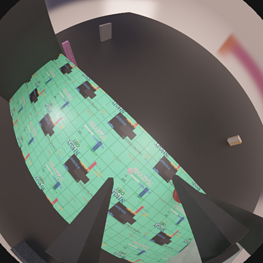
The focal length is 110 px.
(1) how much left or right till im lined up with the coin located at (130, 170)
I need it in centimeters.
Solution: left by 2.1 centimeters
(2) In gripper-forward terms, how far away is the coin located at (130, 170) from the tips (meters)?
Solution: 0.256 meters
